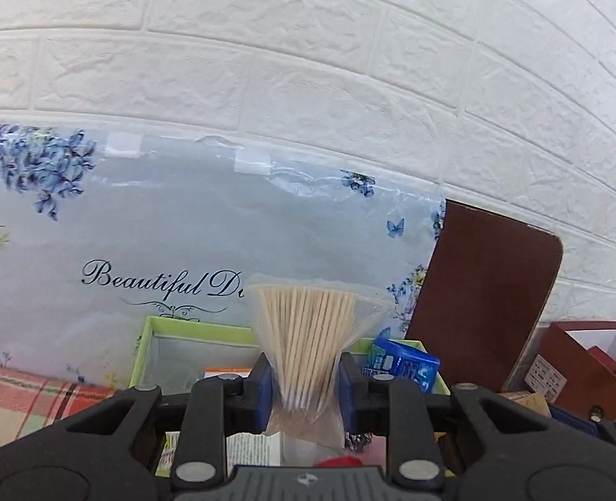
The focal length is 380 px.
more distant: the spot at <188, 177> or the spot at <438, 385> = the spot at <438, 385>
the spot at <272, 307> z distance from camera = 15 centimetres
the spot at <222, 252> depth value = 31 centimetres
extra depth of the spot at <520, 251> over the spot at <437, 55> = 8 centimetres
